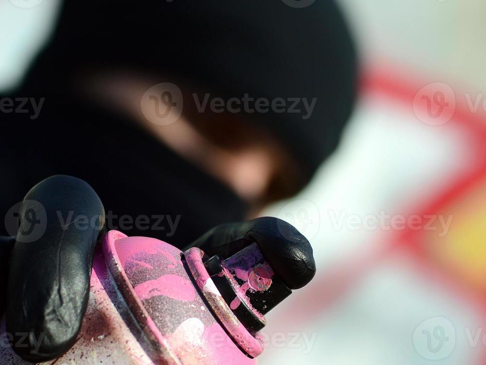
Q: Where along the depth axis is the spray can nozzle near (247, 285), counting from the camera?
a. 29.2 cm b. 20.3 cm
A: b
